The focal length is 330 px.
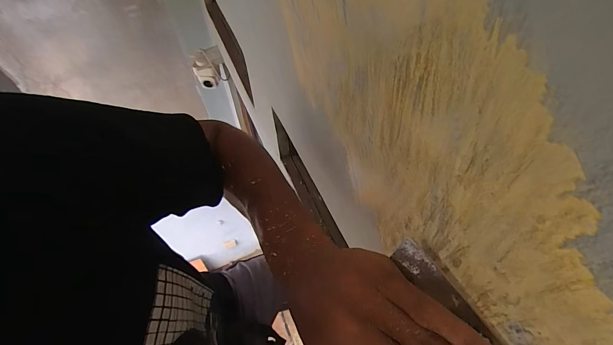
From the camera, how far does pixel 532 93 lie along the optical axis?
101mm

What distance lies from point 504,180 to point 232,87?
3.656 feet

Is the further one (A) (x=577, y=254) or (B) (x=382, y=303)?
(B) (x=382, y=303)

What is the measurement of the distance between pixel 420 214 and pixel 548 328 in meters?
0.08

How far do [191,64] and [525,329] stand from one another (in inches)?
44.20

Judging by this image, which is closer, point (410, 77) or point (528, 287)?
point (528, 287)

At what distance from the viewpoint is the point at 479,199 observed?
0.14 meters

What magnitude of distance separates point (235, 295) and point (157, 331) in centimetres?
39.4

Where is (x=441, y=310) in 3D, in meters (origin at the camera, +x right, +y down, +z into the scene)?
(0.072, 0.073, 0.176)

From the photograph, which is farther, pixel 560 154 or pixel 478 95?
pixel 478 95

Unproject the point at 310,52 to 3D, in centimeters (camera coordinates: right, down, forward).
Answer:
(0.3, -10.2, 28.1)

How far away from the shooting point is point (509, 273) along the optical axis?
14.3 cm

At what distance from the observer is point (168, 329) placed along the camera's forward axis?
0.848 feet

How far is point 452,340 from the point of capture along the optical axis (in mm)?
167

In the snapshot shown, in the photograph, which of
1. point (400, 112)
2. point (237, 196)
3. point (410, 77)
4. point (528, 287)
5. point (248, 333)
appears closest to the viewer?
point (528, 287)

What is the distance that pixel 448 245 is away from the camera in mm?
181

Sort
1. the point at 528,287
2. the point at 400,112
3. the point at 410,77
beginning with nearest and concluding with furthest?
the point at 528,287 < the point at 410,77 < the point at 400,112

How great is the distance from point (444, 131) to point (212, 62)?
3.410ft

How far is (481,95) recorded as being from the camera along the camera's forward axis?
121 millimetres

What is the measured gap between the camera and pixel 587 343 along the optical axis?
0.384 feet

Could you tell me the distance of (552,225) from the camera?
11.2 centimetres

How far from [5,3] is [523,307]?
2.96m

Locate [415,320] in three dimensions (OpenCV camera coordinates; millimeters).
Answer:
(58, 79, 177)
